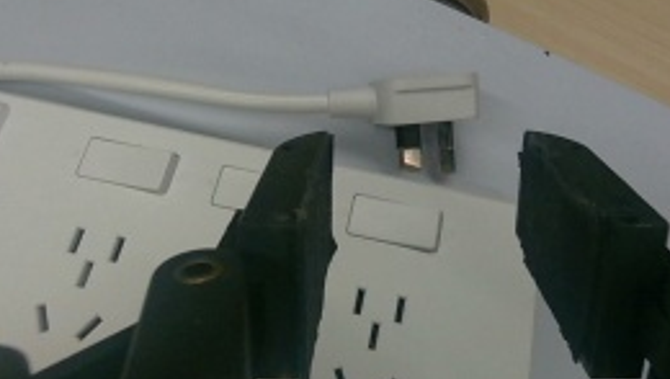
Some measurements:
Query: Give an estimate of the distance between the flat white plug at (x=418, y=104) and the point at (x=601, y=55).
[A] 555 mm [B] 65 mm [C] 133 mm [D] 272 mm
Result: C
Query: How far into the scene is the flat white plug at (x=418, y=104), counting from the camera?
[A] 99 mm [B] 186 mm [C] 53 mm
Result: B
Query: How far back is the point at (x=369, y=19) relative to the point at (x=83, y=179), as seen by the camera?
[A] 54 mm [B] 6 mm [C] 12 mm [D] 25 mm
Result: A
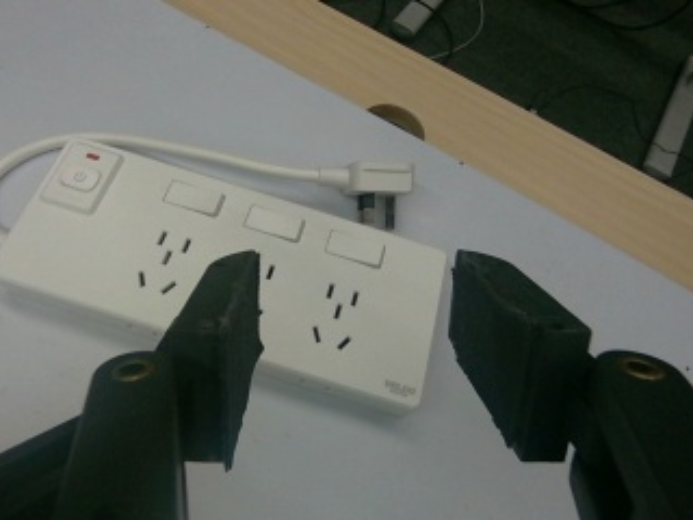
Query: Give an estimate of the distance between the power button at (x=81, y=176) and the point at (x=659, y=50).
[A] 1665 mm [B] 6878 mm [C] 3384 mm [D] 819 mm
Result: A
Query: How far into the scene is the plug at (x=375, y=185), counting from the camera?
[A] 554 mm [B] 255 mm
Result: B
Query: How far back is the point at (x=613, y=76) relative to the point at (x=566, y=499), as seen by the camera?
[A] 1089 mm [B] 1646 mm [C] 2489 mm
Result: A
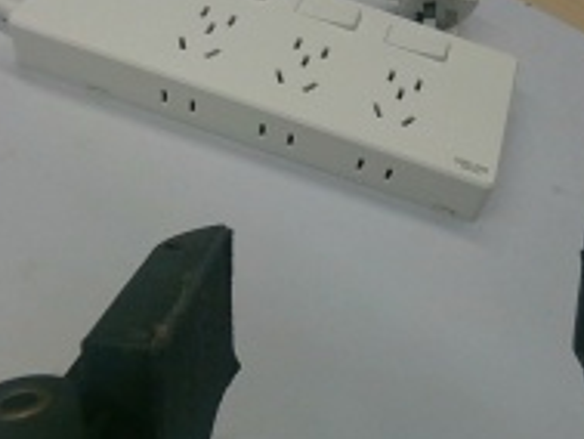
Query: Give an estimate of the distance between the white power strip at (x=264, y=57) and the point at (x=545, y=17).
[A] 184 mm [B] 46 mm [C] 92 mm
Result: A
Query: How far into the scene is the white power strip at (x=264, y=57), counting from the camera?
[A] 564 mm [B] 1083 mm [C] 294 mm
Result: C
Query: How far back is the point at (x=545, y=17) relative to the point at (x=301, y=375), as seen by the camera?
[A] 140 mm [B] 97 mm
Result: A
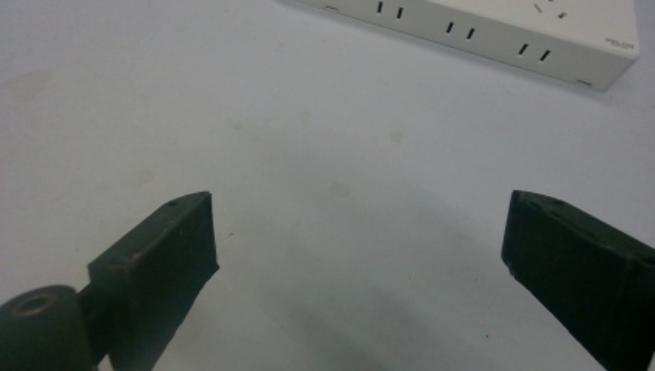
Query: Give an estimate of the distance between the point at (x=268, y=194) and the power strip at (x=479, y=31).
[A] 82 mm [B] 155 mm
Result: B
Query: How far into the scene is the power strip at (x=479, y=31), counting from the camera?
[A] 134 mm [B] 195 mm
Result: B
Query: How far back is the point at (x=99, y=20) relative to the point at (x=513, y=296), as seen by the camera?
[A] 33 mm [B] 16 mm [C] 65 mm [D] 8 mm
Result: C
